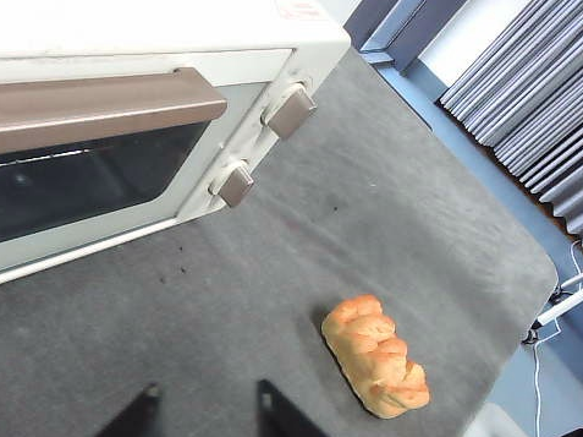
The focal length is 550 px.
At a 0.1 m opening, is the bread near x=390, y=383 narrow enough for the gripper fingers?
Yep.
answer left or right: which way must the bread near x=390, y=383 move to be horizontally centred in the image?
Left.
